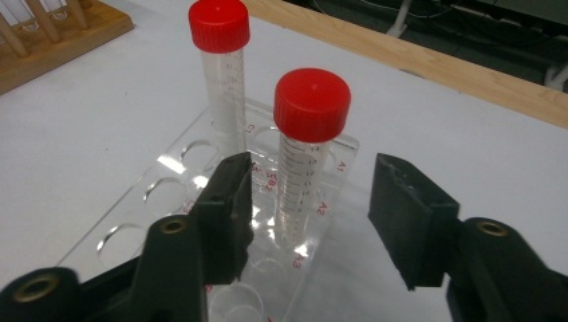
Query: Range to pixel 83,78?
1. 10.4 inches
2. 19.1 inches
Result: 1
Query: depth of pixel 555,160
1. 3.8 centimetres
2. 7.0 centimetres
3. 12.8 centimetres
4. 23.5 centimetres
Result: 4
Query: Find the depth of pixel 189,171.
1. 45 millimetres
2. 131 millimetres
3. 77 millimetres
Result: 2
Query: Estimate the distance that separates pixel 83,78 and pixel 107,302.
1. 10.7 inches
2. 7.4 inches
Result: 1
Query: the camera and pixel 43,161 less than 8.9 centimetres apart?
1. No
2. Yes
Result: 1
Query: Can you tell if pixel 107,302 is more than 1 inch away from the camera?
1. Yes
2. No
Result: 1
